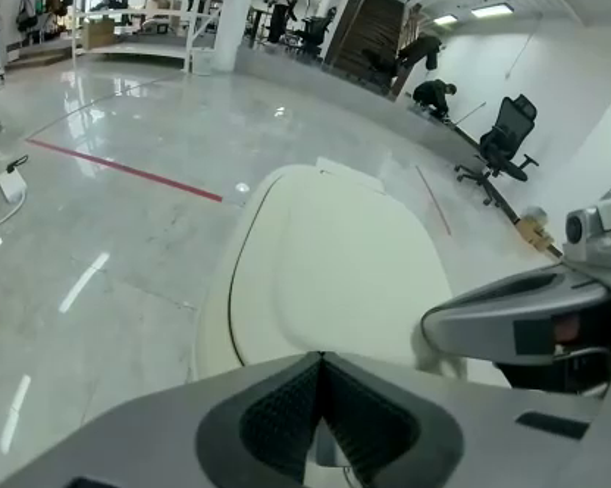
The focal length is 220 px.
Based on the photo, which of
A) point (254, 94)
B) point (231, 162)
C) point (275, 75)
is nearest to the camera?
point (231, 162)

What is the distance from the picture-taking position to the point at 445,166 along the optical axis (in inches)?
85.70

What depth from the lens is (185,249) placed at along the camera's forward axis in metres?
0.584

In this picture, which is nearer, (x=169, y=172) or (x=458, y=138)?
(x=169, y=172)

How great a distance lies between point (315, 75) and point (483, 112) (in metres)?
2.768

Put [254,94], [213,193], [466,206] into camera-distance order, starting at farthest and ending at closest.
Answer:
[254,94] → [466,206] → [213,193]

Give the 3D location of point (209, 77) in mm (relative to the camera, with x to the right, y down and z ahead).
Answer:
(-959, -1636, 1806)

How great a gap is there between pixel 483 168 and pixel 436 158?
0.864 m

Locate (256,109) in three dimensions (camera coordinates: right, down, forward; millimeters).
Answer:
(-365, -978, 1464)

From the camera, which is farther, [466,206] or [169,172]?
[466,206]

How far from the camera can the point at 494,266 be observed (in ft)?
3.533

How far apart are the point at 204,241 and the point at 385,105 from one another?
259.2 centimetres

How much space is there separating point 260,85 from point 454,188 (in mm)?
2137

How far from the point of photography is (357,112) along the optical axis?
7.753 ft

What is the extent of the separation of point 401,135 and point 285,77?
1.525 m

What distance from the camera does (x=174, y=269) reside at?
0.534m

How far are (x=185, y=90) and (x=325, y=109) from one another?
127.3 cm

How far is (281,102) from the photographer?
1753 mm

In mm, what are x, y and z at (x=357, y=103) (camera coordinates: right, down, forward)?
(588, -1646, 2297)

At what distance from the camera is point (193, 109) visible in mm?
1203

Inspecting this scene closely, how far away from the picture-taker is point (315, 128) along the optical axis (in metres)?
1.520

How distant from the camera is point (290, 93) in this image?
2.070m

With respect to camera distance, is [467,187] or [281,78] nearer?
[467,187]
